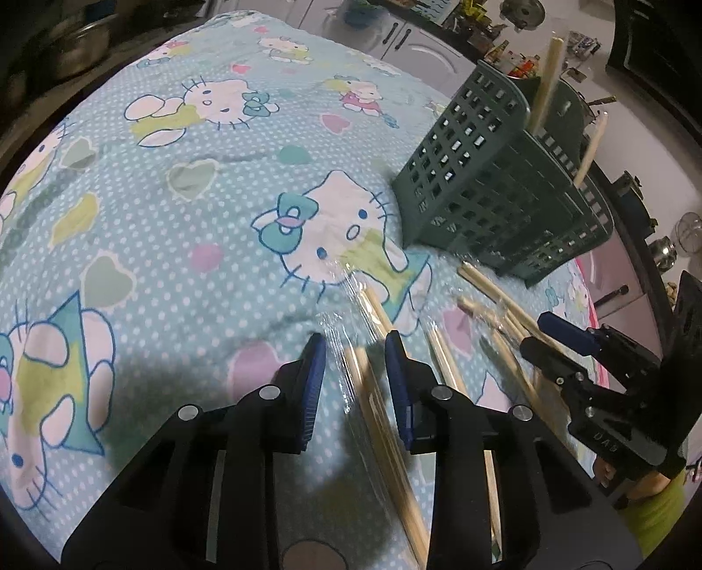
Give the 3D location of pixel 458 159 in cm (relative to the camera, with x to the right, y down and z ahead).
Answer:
(6.2, -6.9, 13.8)

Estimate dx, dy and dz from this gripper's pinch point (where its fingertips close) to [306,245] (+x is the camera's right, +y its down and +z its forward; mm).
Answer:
(-23, -52, 9)

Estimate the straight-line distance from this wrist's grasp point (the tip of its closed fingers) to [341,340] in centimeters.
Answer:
1.0

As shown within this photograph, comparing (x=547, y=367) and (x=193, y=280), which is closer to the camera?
(x=193, y=280)

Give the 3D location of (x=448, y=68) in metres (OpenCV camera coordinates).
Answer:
(0.467, -1.004, 0.937)

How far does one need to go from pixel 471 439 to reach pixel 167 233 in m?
0.144

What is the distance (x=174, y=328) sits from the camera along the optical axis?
92mm

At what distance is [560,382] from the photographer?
12.3 cm

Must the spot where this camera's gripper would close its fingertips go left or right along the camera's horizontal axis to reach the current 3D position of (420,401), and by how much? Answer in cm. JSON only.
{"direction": "right", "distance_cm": 2.2}

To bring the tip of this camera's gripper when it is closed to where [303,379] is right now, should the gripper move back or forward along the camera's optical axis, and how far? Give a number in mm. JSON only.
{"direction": "back", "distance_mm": 45}

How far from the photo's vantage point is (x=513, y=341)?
0.587 ft

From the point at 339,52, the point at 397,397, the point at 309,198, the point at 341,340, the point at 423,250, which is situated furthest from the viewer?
the point at 339,52

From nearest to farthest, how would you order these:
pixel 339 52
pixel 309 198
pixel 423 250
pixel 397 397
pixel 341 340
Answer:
1. pixel 397 397
2. pixel 341 340
3. pixel 309 198
4. pixel 423 250
5. pixel 339 52

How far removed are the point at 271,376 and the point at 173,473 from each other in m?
0.061

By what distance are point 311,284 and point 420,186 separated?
0.103 meters

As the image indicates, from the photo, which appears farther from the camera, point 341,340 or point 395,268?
point 395,268

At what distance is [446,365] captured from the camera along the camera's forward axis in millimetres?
142

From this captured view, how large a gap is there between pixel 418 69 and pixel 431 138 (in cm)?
122.4

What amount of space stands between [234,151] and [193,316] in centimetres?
10.8

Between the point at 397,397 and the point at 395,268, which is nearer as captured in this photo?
the point at 397,397

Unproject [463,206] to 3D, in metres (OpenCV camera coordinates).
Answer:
(0.068, -0.044, 0.150)

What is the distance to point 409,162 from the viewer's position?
0.626 ft

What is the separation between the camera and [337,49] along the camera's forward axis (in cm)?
36.1

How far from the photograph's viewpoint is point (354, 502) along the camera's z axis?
0.289 feet

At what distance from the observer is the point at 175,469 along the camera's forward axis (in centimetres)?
4.3

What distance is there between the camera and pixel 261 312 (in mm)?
112

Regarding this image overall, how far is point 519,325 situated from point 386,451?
0.153 m
